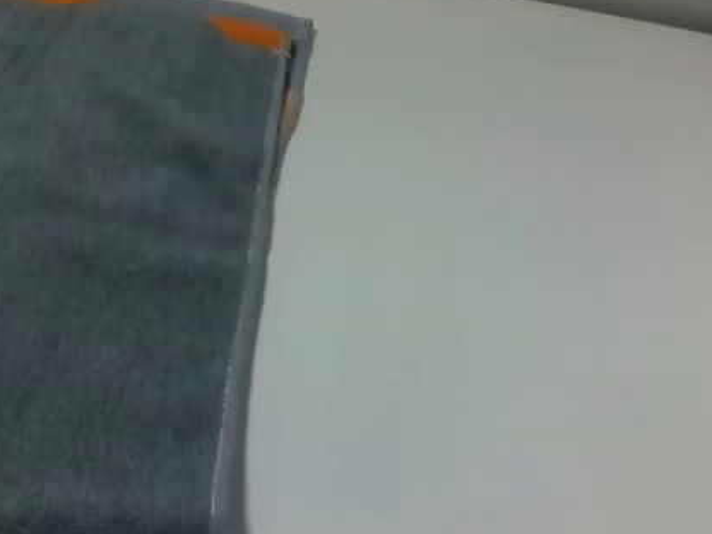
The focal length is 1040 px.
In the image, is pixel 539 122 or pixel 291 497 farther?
pixel 539 122

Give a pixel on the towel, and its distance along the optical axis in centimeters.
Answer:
(0,237), 46.1 centimeters

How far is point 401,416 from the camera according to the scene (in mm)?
443

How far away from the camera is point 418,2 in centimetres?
65.1

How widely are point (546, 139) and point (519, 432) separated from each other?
0.199 meters

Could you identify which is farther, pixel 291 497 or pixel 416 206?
pixel 416 206

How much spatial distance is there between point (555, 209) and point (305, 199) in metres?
0.130

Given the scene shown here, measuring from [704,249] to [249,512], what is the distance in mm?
282

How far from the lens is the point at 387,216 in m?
0.523

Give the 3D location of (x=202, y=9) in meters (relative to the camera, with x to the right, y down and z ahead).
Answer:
(-0.087, -0.146, 0.597)

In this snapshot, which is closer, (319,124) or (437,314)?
(437,314)

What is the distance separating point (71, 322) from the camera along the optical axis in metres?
0.440

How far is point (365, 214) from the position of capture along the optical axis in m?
0.521

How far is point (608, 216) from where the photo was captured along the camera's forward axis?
1.807 ft

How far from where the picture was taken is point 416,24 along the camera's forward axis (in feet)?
2.087

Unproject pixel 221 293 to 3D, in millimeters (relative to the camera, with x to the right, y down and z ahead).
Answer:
(-60, 12, 465)

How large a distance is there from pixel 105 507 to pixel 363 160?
0.240 meters

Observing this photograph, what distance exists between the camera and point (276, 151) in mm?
537
